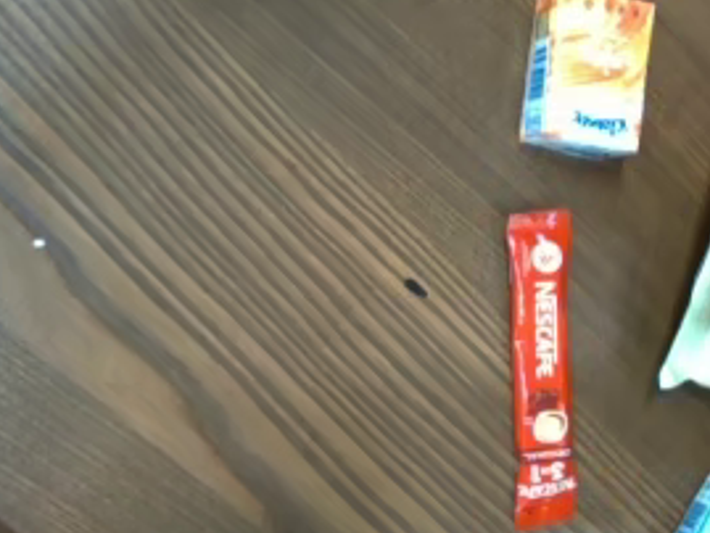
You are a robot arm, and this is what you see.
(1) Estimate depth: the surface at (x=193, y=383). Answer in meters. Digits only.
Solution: 0.382
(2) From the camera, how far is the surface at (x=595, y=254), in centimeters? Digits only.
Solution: 43.0
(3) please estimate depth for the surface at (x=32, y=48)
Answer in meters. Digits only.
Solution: 0.359
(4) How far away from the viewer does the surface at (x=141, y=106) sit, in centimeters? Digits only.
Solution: 37.1
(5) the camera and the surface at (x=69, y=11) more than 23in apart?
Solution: no
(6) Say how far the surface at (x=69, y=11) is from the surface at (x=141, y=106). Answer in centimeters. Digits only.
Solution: 4.8
